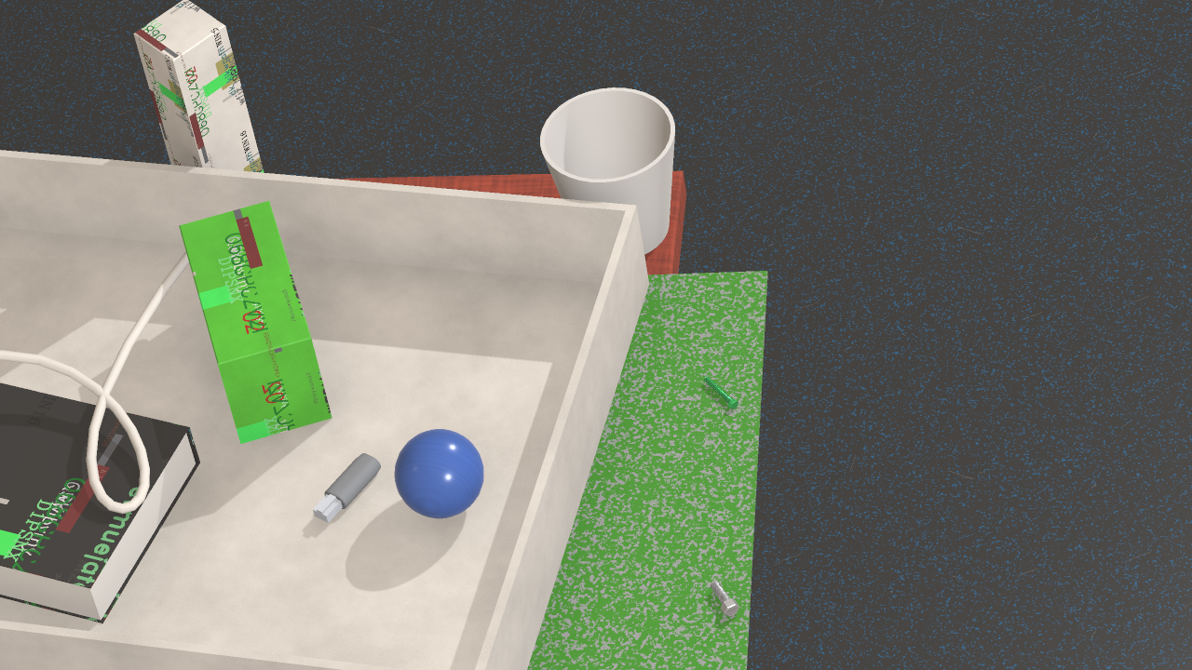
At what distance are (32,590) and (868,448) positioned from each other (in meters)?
1.151

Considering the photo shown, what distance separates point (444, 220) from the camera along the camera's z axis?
2495 millimetres

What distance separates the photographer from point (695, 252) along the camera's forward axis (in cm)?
353.5

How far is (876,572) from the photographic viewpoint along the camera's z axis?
3243 millimetres

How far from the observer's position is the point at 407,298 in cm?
251.6

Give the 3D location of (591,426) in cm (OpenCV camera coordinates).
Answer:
(-0.3, 5.9, 238.8)

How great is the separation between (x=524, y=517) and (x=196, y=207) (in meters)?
0.352

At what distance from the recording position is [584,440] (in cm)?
237.3

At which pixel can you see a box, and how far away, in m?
(197,90), 2.489 m

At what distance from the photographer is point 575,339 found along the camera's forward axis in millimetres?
2471

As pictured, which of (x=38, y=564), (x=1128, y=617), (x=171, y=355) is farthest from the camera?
(x=1128, y=617)

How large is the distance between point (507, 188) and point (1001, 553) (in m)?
0.827

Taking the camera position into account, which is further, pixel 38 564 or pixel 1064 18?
pixel 1064 18

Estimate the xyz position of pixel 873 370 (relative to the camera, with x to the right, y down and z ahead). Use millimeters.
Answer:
(253, 33, 3405)

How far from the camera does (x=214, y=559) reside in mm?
2378

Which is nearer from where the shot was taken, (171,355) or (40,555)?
(40,555)

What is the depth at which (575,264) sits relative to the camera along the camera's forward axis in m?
2.496

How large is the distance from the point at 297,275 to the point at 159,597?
28.4 cm
